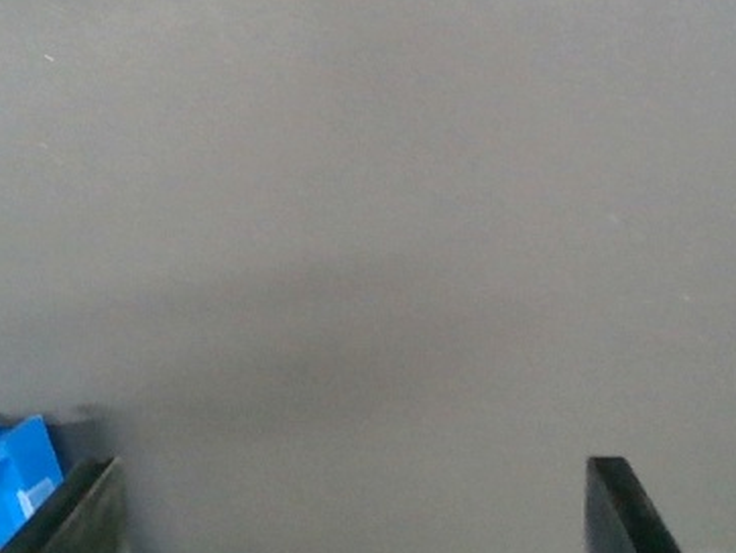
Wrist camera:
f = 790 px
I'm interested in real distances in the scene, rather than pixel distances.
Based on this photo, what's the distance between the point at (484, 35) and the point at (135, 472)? about 48.0cm
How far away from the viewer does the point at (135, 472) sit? about 71.8cm
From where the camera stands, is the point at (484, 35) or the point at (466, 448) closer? the point at (484, 35)
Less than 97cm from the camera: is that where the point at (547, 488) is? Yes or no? yes
